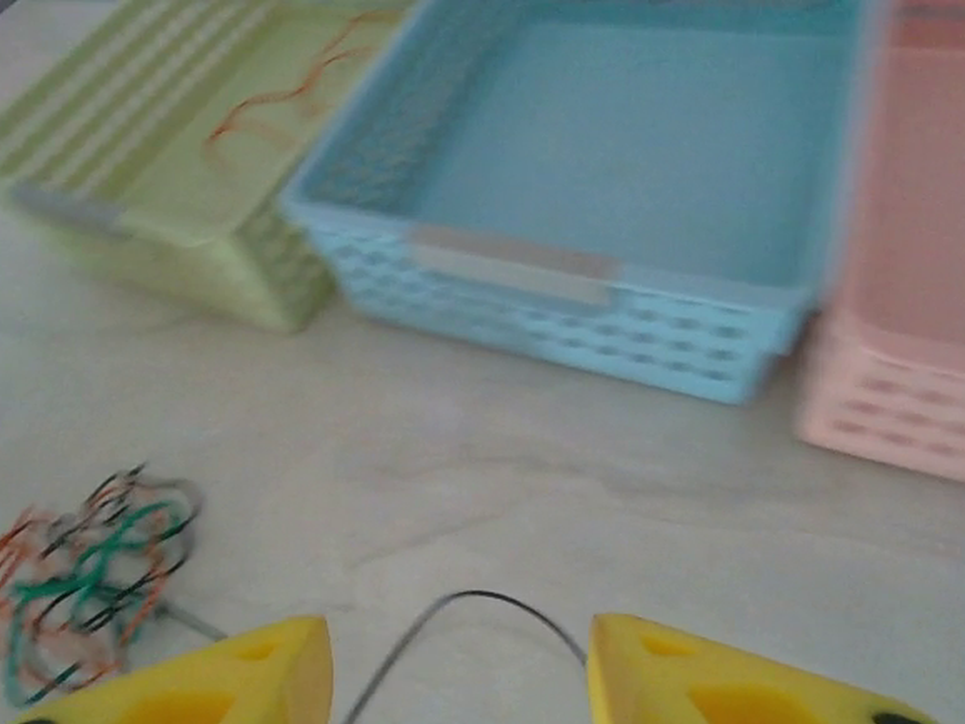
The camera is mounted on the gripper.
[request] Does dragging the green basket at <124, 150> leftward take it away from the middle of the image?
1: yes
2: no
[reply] 1
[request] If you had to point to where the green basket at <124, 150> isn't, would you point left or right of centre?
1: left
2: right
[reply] 2
